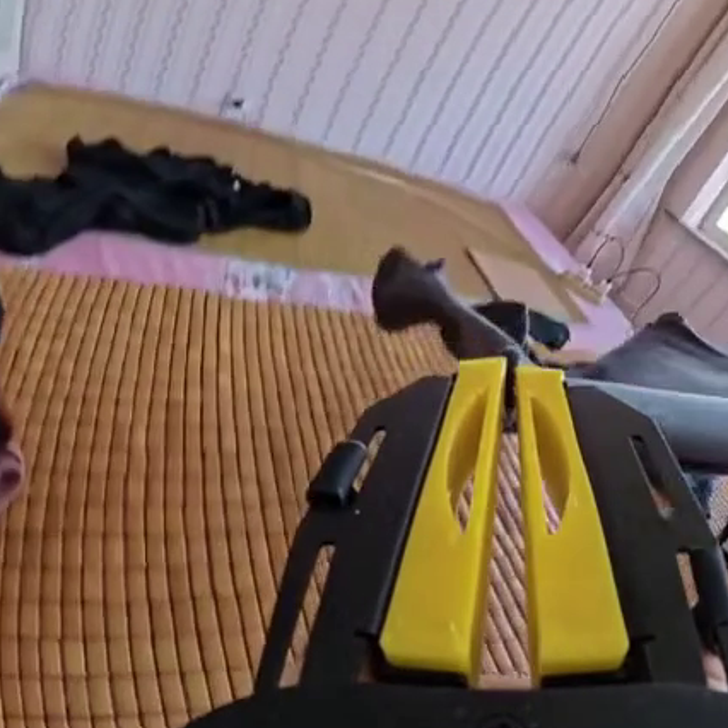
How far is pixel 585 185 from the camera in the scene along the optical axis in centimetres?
232.1

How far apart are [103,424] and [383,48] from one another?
5.726 feet

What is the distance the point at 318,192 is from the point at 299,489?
111.2 cm

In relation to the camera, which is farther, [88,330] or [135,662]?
[88,330]

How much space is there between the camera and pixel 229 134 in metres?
1.65

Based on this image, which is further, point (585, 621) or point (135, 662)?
point (135, 662)

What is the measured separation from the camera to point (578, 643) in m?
0.06

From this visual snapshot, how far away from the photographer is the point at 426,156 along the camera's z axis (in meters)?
2.07

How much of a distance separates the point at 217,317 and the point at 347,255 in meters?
0.48

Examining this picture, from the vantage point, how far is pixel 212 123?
65.94 inches

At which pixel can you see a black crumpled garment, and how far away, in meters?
[129,190], 1.003 meters

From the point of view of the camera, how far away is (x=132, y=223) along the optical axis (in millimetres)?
997

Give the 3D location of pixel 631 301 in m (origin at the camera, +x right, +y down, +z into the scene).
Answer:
(1.393, -0.339, 2.248)

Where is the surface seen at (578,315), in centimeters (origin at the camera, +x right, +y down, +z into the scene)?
(75.0, -17.6, 157.5)

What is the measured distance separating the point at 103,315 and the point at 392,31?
62.23 inches

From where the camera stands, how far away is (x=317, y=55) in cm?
169.5

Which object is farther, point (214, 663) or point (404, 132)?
point (404, 132)

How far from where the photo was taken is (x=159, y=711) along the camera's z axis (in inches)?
16.36

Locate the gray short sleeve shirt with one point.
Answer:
[704, 402]
